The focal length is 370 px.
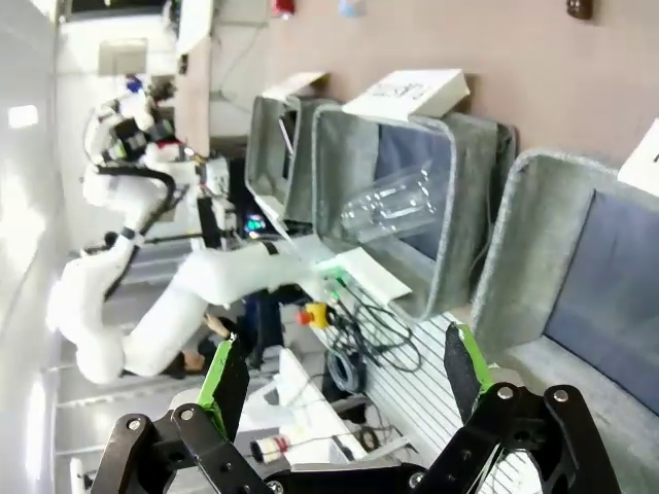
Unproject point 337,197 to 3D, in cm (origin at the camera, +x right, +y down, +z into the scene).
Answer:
(1.2, -9.2, 59.9)

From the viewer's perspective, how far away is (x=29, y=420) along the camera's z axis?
6.988 feet

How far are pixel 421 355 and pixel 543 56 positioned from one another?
2.041 feet

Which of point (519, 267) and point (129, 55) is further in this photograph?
point (129, 55)

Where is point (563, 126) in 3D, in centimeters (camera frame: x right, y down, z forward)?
(22.8, -12.5, 30.1)

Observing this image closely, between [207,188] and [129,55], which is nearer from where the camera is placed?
[207,188]

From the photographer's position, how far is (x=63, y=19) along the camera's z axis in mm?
3351

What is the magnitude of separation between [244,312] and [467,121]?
94.85 inches

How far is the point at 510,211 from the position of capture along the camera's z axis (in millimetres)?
278

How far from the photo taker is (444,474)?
2.71 inches

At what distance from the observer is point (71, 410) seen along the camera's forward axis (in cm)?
257.0

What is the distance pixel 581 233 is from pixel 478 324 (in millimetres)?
135

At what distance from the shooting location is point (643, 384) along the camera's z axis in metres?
0.25

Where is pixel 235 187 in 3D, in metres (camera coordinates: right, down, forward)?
(-0.487, -0.345, 1.887)

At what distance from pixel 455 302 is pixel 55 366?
3877 millimetres

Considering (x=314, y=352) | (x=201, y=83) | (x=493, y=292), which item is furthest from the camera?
(x=314, y=352)

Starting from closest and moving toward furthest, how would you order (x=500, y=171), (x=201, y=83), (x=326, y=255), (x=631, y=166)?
(x=631, y=166) < (x=500, y=171) < (x=326, y=255) < (x=201, y=83)

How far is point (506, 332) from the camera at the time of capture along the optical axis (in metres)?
0.36

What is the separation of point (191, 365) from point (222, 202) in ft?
4.02

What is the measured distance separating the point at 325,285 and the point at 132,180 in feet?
1.76

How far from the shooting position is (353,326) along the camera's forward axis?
943mm

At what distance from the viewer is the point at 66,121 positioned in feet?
13.29

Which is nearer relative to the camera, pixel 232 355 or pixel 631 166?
pixel 232 355
